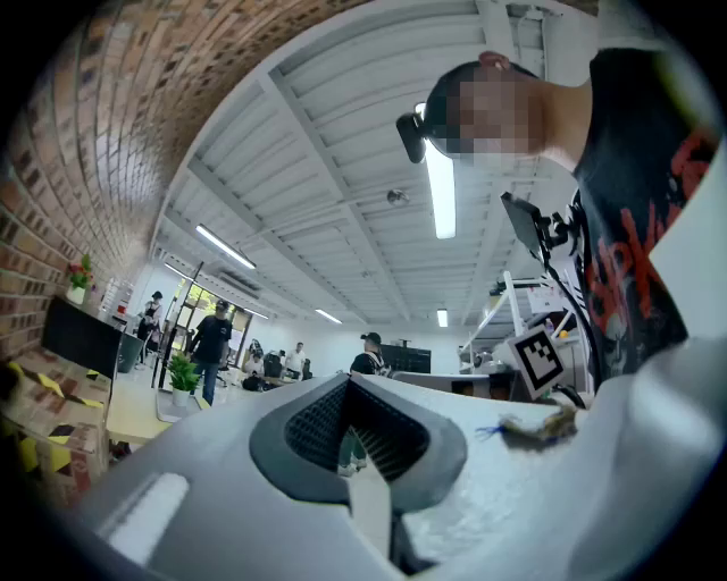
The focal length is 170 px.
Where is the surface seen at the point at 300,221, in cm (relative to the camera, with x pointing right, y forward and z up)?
(-94.4, 230.1, 95.2)

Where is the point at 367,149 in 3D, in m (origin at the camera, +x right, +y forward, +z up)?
(0.016, 1.348, 1.299)

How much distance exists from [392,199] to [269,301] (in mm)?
5041

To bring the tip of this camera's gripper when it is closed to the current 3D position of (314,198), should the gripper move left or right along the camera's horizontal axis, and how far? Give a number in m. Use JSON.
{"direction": "left", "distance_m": 0.646}

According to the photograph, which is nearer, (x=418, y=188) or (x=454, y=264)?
(x=418, y=188)

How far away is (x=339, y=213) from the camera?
2108mm

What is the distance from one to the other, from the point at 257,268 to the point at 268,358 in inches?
83.41

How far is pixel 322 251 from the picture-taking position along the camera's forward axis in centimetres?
283.7

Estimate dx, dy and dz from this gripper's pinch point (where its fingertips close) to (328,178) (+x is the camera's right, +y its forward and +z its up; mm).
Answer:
(-353, 1317, 1073)

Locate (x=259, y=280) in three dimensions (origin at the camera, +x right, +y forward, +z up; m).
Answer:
(-2.729, 3.991, 0.168)

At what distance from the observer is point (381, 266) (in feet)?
8.603

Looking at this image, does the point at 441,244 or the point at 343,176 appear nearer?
the point at 343,176

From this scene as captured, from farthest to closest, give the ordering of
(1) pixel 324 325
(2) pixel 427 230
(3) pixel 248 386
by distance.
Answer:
(1) pixel 324 325
(3) pixel 248 386
(2) pixel 427 230

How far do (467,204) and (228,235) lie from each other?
3.913 m

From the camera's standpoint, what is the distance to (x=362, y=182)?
1670 mm

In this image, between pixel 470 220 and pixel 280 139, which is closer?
pixel 280 139

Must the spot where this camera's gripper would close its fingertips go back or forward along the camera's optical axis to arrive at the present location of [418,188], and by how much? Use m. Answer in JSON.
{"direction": "forward", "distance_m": 1.519}

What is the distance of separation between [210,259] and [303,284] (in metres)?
2.683

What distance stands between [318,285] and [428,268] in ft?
7.282

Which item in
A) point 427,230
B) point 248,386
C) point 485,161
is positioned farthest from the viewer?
point 248,386

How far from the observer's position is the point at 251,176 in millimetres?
1651

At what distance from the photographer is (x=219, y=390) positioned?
2678 mm

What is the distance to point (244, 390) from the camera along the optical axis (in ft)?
10.640

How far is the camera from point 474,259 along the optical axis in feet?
7.931

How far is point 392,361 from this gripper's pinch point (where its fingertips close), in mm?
2904

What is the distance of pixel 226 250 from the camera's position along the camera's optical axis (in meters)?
2.339

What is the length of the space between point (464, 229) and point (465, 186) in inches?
24.90
